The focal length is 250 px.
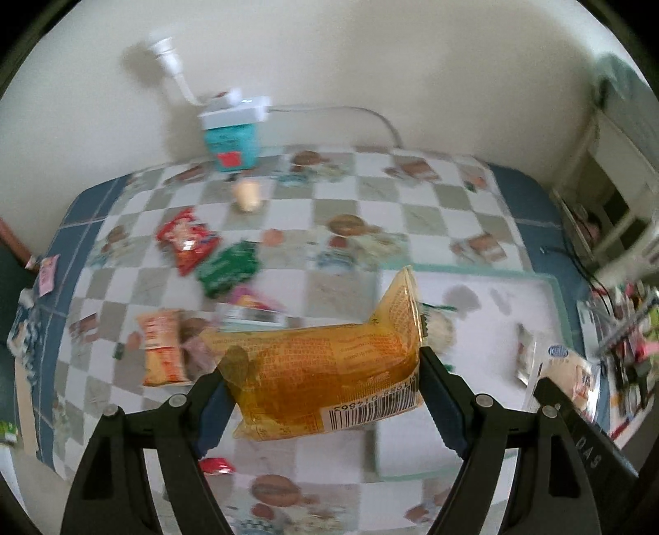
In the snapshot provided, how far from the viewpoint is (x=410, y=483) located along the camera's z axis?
0.632 feet

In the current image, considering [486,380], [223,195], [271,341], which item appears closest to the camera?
[271,341]

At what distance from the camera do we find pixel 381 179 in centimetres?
39.0

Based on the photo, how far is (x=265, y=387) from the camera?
87 mm

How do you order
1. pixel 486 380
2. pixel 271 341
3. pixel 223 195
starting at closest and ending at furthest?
pixel 271 341
pixel 486 380
pixel 223 195

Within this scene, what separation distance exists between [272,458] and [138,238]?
1.294ft

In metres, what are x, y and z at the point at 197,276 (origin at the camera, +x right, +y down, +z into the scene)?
(-0.159, -0.007, 0.278)

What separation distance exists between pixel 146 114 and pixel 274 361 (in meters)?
0.557

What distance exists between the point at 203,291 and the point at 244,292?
0.077 metres

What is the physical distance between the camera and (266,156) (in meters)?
0.426

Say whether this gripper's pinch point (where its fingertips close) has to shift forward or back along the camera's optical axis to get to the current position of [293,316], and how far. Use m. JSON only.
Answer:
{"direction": "forward", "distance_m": 0.152}

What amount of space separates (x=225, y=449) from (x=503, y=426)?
263mm

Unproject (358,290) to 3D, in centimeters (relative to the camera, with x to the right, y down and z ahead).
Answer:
(3.6, 0.9, 29.8)

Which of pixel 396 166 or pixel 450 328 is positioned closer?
pixel 450 328

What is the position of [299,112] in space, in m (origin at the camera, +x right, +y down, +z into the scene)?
(-0.051, -0.304, 0.376)

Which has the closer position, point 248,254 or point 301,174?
point 248,254

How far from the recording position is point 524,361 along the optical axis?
22.7 centimetres

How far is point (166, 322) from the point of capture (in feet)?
0.791

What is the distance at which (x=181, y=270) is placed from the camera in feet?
0.995

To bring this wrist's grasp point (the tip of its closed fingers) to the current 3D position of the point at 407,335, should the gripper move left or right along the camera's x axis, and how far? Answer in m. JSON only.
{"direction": "right", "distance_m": 0.035}

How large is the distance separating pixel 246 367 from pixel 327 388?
3.2 centimetres

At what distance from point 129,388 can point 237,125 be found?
421 mm

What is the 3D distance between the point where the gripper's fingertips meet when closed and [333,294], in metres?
0.166

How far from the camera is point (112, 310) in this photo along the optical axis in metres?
0.280

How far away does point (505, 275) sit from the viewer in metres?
0.296

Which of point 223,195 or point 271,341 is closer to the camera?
point 271,341

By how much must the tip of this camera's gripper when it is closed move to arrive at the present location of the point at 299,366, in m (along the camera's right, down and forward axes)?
(-0.011, -0.003, -0.039)
